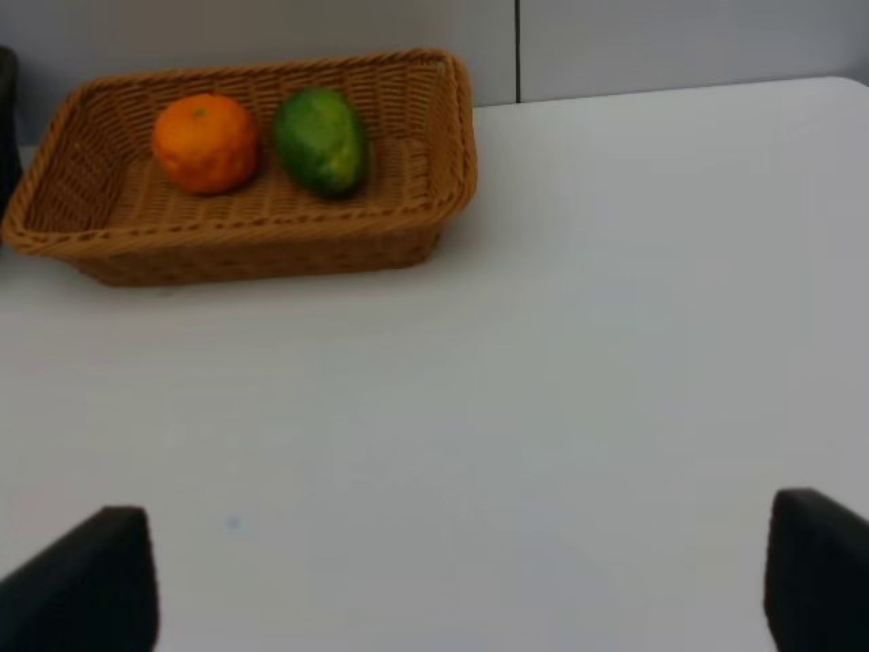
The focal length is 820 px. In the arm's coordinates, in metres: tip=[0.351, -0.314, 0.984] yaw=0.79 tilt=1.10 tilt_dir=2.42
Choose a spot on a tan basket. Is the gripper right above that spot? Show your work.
Tan basket: at (82, 238)
Spot straight below the gripper: below the image
Error right in the image ≈ -0.232 m
Error up in the image ≈ 0.304 m
Image right, in the arm's axes = (cos(yaw), sin(yaw)) = (cos(0.79), sin(0.79)) = (0.704, 0.710)
Image up, in the arm's axes = (-sin(yaw), cos(yaw)) = (-0.710, 0.704)
Move = error right × image right + error up × image up = -0.232 × (0.704, 0.710) + 0.304 × (-0.710, 0.704) = (-0.379, 0.049) m
Target = tip + move = (0.351, -0.314) + (-0.379, 0.049) = (-0.028, -0.265) m
Length of the move = √((-0.379)² + 0.049²) = 0.382 m
Lined up (within 0.02 m)? 0.382 ≥ 0.02, so no
